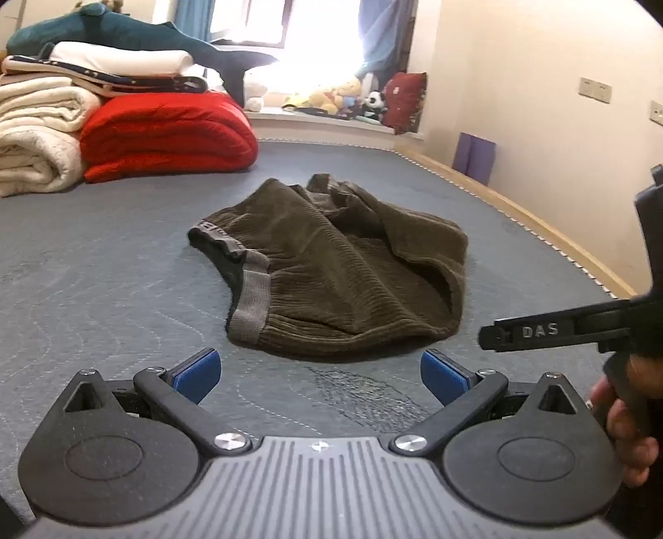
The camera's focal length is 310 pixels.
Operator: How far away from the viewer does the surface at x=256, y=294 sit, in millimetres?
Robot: About 376 mm.
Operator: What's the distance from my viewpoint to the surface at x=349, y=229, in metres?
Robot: About 0.572 m.
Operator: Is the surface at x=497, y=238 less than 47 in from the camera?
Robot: Yes.
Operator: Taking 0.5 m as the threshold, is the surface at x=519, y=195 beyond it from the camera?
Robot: Yes.
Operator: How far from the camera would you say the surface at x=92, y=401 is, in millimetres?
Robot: About 72 mm.
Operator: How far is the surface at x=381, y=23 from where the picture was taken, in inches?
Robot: About 61.6 in.
